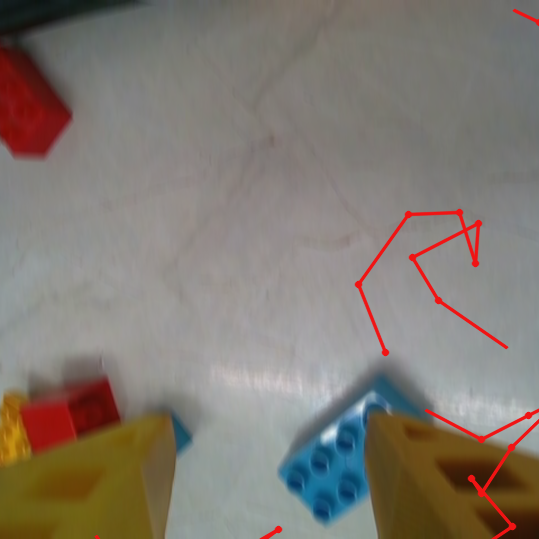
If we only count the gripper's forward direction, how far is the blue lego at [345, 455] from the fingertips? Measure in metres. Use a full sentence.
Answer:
Ignoring sideways offset, the blue lego at [345, 455] is ahead of the fingertips along the tool axis by 0.062 meters.
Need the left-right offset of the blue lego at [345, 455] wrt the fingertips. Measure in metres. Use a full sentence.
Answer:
The lateral move that lines the hand up with the blue lego at [345, 455] is 0.033 meters to the right.
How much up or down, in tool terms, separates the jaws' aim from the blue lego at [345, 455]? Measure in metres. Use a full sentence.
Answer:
In gripper coordinates, the vertical delta from the gripper's pointing axis to the blue lego at [345, 455] is 0.076 meters down.
